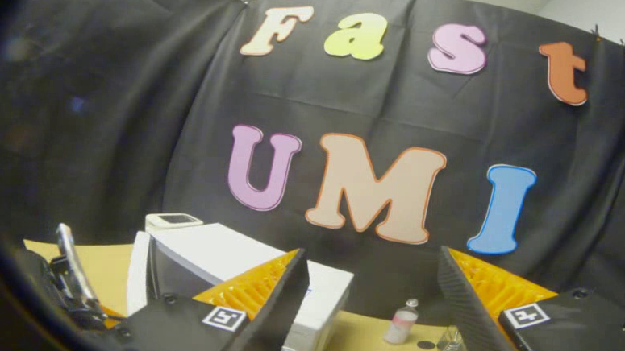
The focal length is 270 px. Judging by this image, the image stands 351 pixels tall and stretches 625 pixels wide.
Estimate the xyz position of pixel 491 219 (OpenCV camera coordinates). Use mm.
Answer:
(471, 154, 569)

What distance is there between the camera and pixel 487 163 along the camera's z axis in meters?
0.579

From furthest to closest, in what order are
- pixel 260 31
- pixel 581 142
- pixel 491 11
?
pixel 260 31, pixel 491 11, pixel 581 142

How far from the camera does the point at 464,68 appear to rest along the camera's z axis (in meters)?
0.609

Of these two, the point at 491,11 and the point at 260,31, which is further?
the point at 260,31

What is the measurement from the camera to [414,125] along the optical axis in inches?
26.11

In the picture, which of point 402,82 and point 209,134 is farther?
point 209,134

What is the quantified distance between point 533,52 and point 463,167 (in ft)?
1.704

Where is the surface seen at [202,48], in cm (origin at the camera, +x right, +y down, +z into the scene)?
(-54.0, -61.1, 97.1)

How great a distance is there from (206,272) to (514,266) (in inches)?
30.47

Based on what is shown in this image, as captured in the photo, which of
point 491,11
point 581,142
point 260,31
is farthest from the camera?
point 260,31

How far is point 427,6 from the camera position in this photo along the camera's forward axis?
2.166 feet

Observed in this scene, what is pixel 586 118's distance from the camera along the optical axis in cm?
42.7

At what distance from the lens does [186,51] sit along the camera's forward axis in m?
0.914

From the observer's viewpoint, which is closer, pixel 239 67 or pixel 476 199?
pixel 476 199

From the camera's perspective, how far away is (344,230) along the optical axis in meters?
0.725

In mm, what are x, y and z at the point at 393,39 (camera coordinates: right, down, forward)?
(245, -503, 697)

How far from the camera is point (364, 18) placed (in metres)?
0.748

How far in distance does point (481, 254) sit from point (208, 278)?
67.3cm

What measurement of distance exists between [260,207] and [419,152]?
52.9 cm

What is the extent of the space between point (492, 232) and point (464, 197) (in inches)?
5.65

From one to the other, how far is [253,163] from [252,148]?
0.055 meters

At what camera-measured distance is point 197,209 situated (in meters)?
0.944
